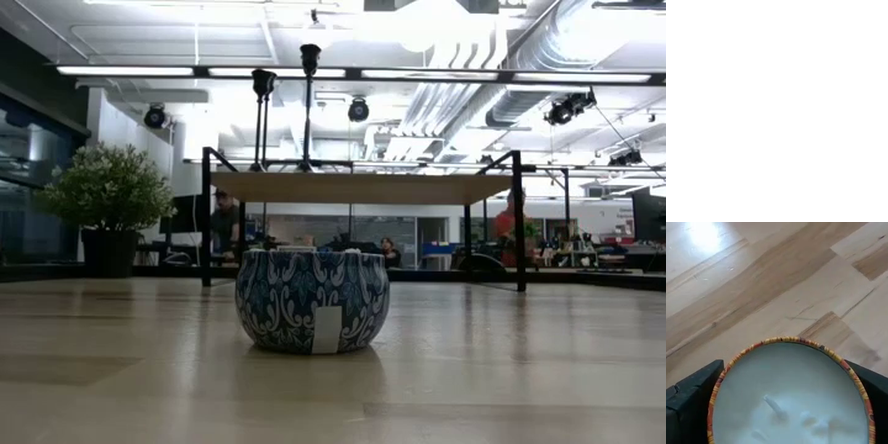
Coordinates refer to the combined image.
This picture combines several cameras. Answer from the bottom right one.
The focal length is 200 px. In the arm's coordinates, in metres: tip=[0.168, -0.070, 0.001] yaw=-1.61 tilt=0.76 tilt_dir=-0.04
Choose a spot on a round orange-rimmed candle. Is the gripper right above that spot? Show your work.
Round orange-rimmed candle: pixel (786, 391)
Spot straight below the gripper: (780, 369)
Gap right in the image ~ 0.001 m
Gap up in the image ~ -0.016 m
Image right, in the arm's axes = (cos(yaw), sin(yaw)) = (cos(-1.61), sin(-1.61)) = (-0.039, -0.999)
Image up, in the arm's axes = (-sin(yaw), cos(yaw)) = (0.999, -0.039)
Move = gap right * image right + gap up * image up = 0.001 * (-0.039, -0.999) + (-0.016) * (0.999, -0.039) = (-0.016, 0.000) m
New position = tip + move = (0.168, -0.070) + (-0.016, 0.000) = (0.152, -0.070) m
Length of the move = sqrt((-0.016)**2 + 0.000**2) = 0.016 m
Lined up (within 0.02 m)? 0.016 < 0.02, so yes
